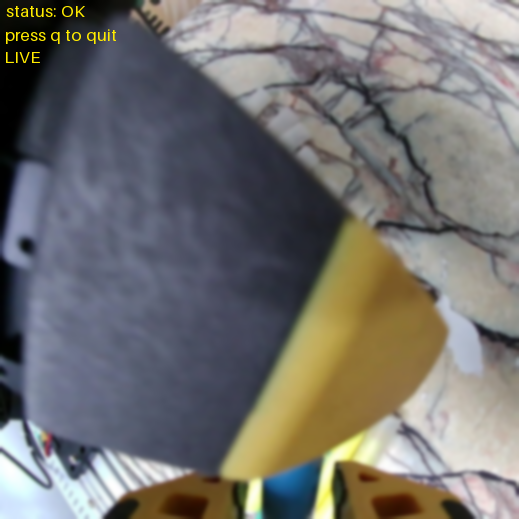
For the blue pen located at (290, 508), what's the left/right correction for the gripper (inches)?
Left: 0.1 inches

